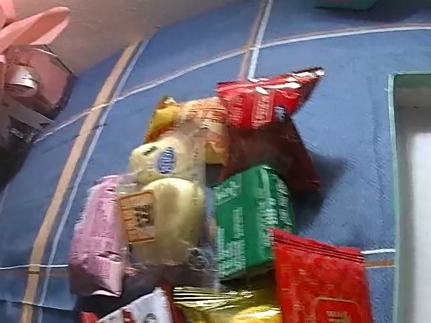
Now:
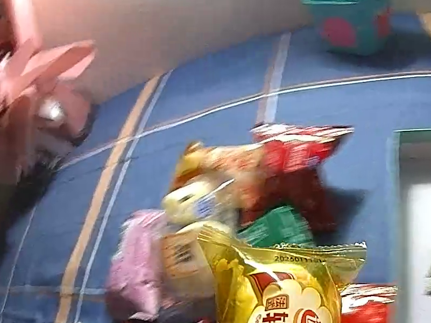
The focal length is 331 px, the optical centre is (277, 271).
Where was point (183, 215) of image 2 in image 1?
[144, 170]
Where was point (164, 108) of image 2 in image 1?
[142, 72]
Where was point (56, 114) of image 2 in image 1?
[29, 83]
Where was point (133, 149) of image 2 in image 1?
[107, 114]
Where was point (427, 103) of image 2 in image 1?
[426, 54]
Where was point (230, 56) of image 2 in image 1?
[212, 17]
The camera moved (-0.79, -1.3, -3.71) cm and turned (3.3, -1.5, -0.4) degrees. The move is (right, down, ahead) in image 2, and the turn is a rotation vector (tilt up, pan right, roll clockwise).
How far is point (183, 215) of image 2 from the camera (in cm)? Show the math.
Match in image 1: (144, 170)
Lens distortion: too large to triangulate
Depth ≈ 23.3 cm
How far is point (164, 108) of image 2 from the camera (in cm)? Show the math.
Match in image 1: (142, 72)
Lens distortion: too large to triangulate
Depth ≈ 40.6 cm
